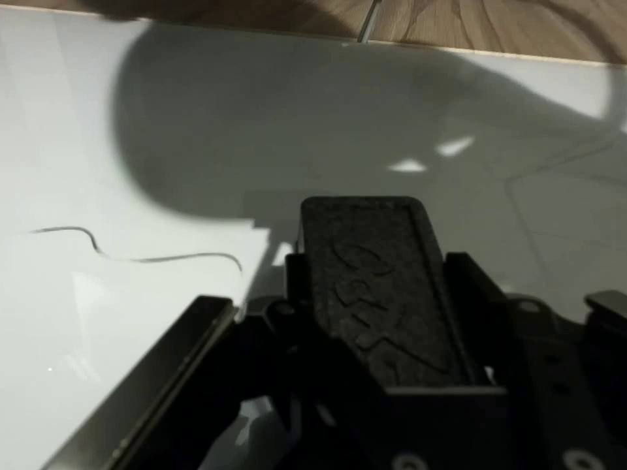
From the lens, the block at pixel (383,294) is about 15 cm away.
Looking through the camera, the panel at pixel (507,29) is about 51 cm away.
The range from the camera to point (610,24) is 53 cm.
Looking at point (405,213) and point (578,166), the camera sits closer to point (405,213).
Point (560,39) is at a depth of 50 cm.
The depth of point (241,98) is 39 cm.
The camera sees point (276,45) at a depth of 47 cm.
